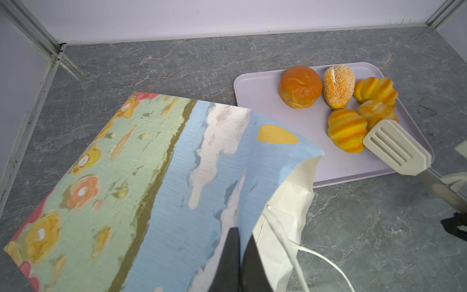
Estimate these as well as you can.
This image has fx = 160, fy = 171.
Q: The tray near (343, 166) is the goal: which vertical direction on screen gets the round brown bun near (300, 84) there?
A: down
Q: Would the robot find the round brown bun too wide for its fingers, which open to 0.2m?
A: no
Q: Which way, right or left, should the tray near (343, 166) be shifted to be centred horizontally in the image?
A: left
